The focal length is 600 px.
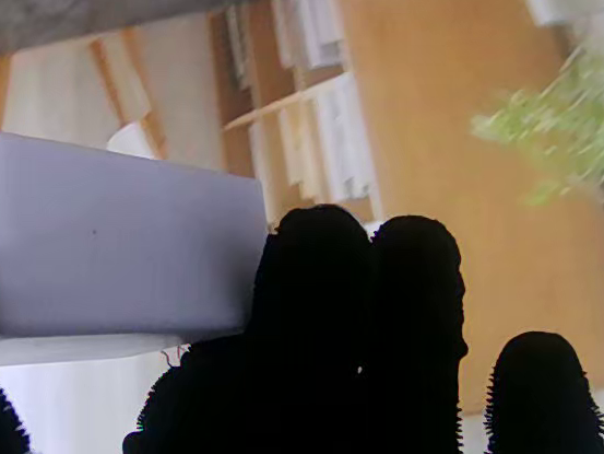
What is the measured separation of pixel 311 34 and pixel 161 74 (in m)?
0.131

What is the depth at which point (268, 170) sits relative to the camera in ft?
1.571

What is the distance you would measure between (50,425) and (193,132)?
0.842ft

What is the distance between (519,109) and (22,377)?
1.416 feet

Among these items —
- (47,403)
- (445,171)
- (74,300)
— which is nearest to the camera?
(74,300)

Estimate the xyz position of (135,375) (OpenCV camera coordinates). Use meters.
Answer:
(-0.125, 0.111, 0.427)

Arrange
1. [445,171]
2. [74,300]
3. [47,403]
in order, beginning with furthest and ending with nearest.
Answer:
[445,171] > [47,403] > [74,300]

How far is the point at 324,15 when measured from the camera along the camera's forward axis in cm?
52.3

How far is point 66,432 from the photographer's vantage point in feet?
1.359

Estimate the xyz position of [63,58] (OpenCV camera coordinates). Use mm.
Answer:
(-214, -150, 527)

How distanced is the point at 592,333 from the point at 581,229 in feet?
0.245

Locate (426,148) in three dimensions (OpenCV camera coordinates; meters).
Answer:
(0.092, -0.059, 0.479)

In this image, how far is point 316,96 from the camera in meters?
0.498

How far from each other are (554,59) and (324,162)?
0.193 m

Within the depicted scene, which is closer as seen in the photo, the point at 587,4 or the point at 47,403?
the point at 47,403

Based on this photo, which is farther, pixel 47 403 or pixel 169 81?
pixel 169 81

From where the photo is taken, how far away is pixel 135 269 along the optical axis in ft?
0.294

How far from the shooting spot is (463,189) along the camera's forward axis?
1.534 feet

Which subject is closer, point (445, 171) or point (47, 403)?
point (47, 403)

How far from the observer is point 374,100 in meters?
0.494

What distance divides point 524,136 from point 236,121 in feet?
0.725

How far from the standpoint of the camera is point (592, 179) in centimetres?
46.8

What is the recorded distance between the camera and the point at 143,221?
92 mm
